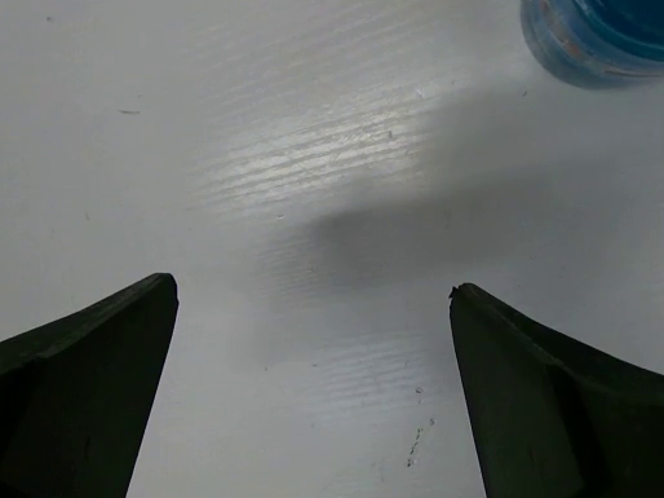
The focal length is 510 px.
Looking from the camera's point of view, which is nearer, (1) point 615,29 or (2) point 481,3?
(1) point 615,29

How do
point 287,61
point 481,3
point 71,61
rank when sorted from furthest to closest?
point 71,61 > point 287,61 > point 481,3

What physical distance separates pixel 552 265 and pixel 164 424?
0.665 ft

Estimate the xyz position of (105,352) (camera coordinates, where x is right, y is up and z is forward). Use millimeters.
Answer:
(-48, -22, 107)

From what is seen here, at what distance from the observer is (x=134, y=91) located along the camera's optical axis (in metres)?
0.228

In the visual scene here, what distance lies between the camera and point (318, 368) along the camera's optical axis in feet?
0.775

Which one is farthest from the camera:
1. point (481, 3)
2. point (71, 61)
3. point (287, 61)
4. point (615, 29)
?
point (71, 61)

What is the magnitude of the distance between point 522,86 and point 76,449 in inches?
7.26

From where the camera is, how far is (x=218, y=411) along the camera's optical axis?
0.254m

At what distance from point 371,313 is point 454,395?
0.167ft

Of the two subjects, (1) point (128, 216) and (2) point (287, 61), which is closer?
(2) point (287, 61)

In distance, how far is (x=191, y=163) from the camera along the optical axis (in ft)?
0.752

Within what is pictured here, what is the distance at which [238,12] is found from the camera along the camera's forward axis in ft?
0.690

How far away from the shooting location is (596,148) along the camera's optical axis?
0.191 metres

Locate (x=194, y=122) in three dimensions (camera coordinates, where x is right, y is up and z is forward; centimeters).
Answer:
(-6.1, 5.7, 22.5)

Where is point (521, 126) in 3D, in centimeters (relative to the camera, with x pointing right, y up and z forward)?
(7.3, 4.8, 19.5)

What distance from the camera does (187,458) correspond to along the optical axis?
0.264 m

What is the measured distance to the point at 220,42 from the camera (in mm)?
215

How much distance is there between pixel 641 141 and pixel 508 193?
51 mm

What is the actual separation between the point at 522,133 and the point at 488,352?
4.49 inches

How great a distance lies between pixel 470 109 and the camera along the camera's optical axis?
198mm

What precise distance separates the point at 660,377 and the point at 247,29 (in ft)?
0.636

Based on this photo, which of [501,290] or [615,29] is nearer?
[615,29]
